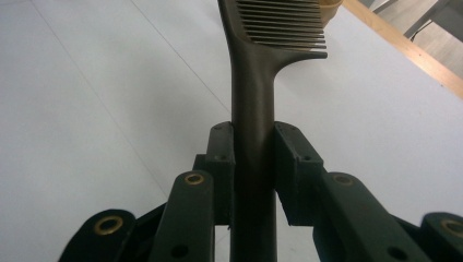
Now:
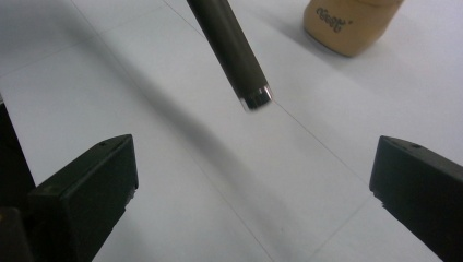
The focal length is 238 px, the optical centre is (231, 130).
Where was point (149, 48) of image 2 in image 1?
[90, 25]
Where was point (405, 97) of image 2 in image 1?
[323, 104]
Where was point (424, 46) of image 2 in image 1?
[342, 64]
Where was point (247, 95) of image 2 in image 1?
moved
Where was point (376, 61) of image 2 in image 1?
[304, 70]
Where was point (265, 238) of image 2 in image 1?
hidden
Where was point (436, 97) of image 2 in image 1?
[345, 106]
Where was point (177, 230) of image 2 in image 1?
[102, 207]
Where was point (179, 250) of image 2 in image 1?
hidden
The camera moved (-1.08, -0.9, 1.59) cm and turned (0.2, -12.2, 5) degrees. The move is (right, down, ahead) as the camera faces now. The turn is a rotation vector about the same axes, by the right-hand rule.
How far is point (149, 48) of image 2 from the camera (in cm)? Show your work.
In image 1: (90, 25)
Lens distortion: small
With the camera's turn undone = (90, 25) rotated by (-0.2, 12.2, -5) degrees = (144, 45)
Disparity in x = 144 - 149 = -5 px, too small to triangulate
Depth ≈ 25.9 cm
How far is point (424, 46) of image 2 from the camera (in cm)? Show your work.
In image 1: (342, 64)
Lens distortion: small
With the camera's turn undone = (342, 64) rotated by (-0.2, 12.2, -5) degrees = (404, 43)
Disparity in x = 404 - 424 = -20 px
Pixels from centre = 404 - 231 = 173 px
Depth = (focal length * move right - pixels from centre * move ahead) / disparity = (238 * (-1.08) - 173 * 1.59) / (-20) = (-257.04 - 275.07) / (-20) = -532.11 / (-20) = 26.6 cm
